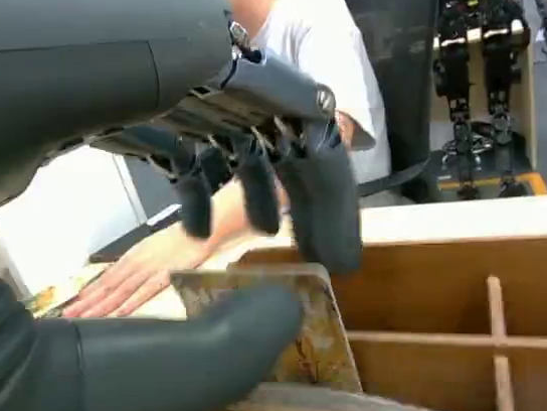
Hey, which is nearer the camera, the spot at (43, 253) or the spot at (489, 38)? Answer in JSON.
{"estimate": "spot at (43, 253)"}
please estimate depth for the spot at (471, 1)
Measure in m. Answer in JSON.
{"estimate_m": 1.729}
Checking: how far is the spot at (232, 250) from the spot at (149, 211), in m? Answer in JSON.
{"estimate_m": 0.226}
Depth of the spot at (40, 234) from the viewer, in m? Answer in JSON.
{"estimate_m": 0.512}
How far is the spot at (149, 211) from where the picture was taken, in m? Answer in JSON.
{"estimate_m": 0.665}
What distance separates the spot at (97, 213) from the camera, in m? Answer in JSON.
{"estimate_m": 0.580}
